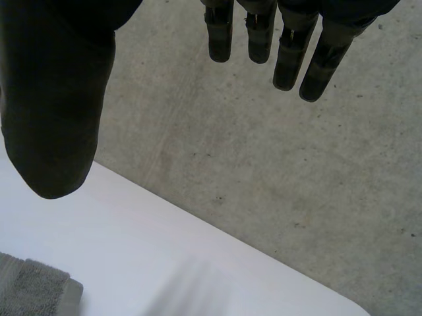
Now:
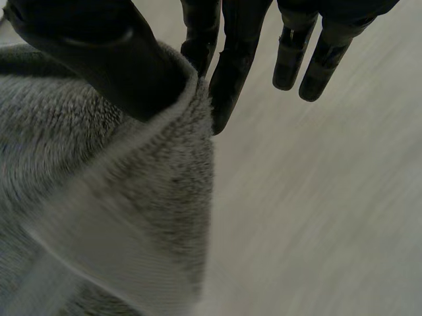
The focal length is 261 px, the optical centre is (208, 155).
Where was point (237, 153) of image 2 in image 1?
[262, 90]
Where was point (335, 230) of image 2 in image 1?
[364, 127]
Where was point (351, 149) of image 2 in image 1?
[361, 54]
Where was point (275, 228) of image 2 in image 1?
[314, 141]
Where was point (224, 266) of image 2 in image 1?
[281, 185]
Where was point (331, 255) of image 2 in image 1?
[366, 147]
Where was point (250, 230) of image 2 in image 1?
[293, 149]
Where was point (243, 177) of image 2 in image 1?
[274, 109]
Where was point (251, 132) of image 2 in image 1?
[270, 68]
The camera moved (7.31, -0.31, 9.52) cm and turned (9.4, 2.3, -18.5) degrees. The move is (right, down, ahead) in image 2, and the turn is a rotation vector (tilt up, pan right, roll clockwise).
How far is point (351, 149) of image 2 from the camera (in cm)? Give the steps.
Match in image 1: (361, 54)
Lens distortion: small
Without the rotation = (361, 54) rotated by (-9.4, -2.3, 18.5) degrees = (359, 150)
Shift in x = 359 - 351 = 8 px, too small to triangulate
Depth ≈ 51.8 cm
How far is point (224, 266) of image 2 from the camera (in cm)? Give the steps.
Match in image 1: (281, 185)
Lens distortion: small
Without the rotation = (281, 185) rotated by (-9.4, -2.3, 18.5) degrees = (252, 249)
Shift in x = 252 - 224 = 28 px
Pixels from centre = 252 - 208 = 44 px
Depth = (focal length · move right - pixels from centre · move ahead) / shift = (261 · 7.31 - 44 · 9.52) / 28 = (1907.91 - 418.88) / 28 = 1489.03 / 28 = 53.2 cm
